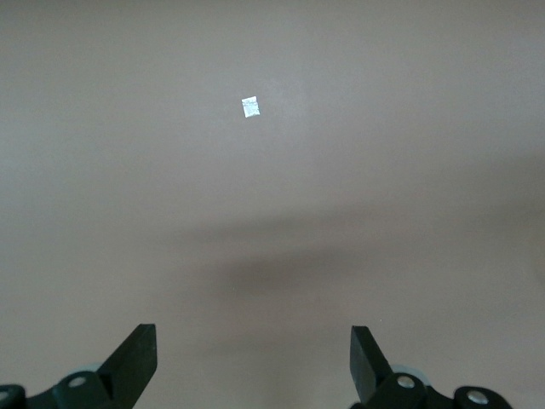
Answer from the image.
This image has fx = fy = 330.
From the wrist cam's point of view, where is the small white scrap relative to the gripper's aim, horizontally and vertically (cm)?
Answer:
Before approaching the small white scrap, the arm must first move 3.0 centimeters to the left and 19.4 centimeters up.
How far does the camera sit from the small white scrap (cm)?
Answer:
Looking through the camera, the small white scrap is about 53.4 centimeters away.
